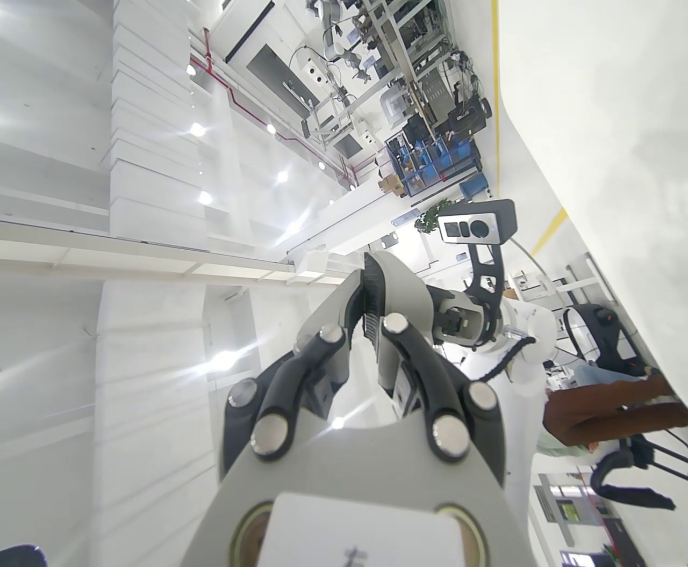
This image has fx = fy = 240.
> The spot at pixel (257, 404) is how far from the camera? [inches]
2.7 in
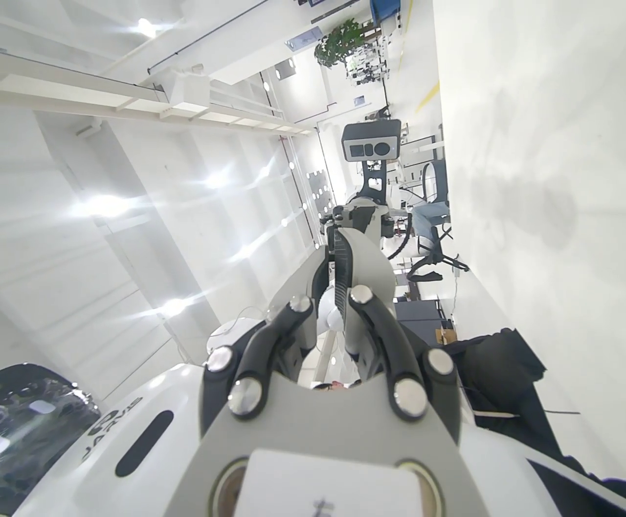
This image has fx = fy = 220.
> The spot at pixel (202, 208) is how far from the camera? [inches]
182.6 in
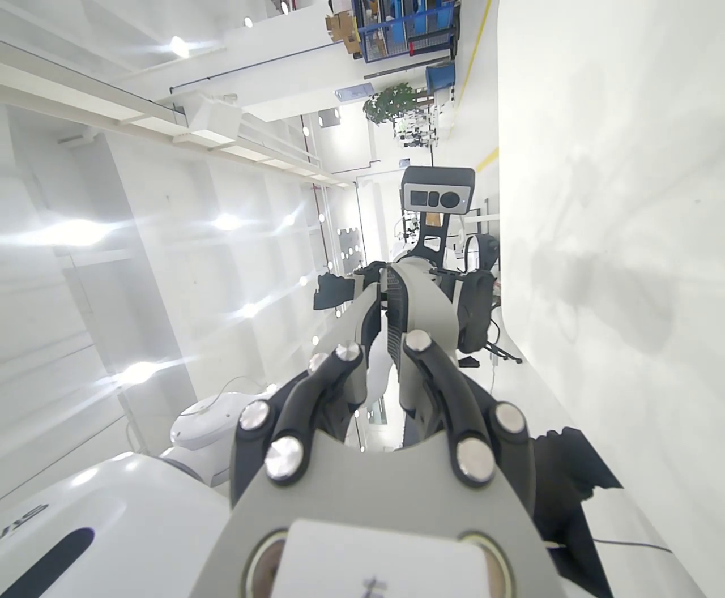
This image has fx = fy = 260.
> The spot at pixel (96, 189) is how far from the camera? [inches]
133.1 in
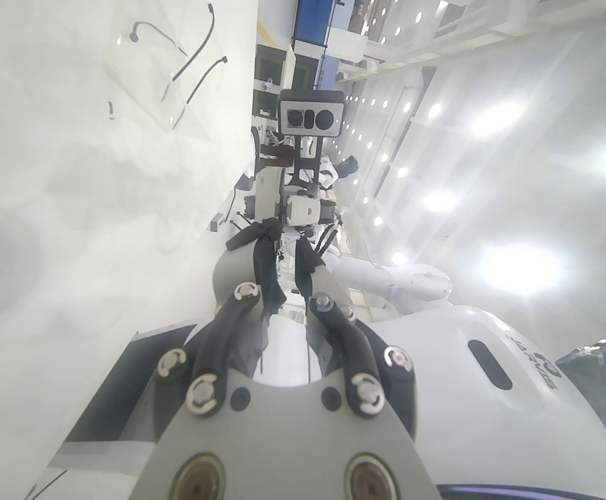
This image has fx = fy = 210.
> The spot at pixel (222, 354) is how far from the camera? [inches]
2.8 in
